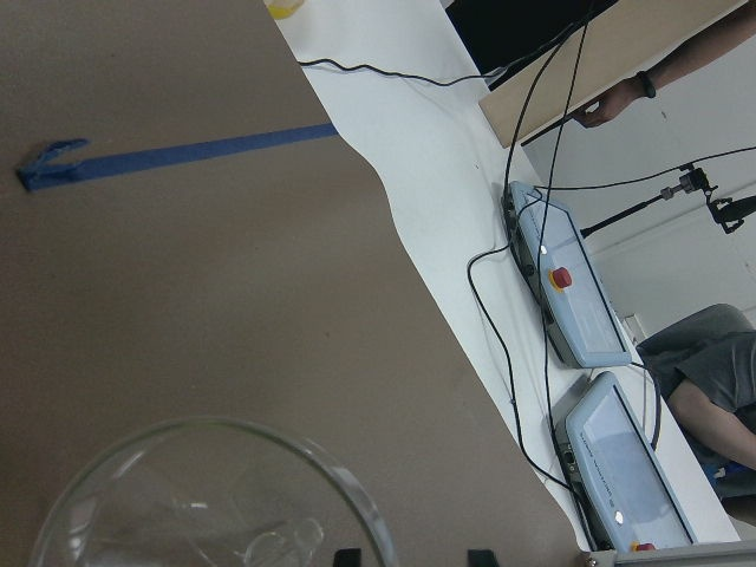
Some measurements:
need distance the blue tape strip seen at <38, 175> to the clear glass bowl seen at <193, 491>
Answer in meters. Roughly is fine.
Estimated: 0.14m.
